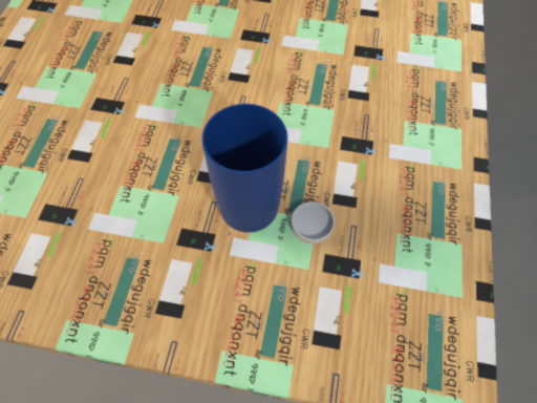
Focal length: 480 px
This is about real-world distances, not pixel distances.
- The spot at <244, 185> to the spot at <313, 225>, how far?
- ~15.8 cm
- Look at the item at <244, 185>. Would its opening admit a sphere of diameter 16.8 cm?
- No
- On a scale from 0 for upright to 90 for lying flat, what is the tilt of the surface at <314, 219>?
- ~90 degrees
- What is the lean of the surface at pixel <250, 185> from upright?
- ~1 degree
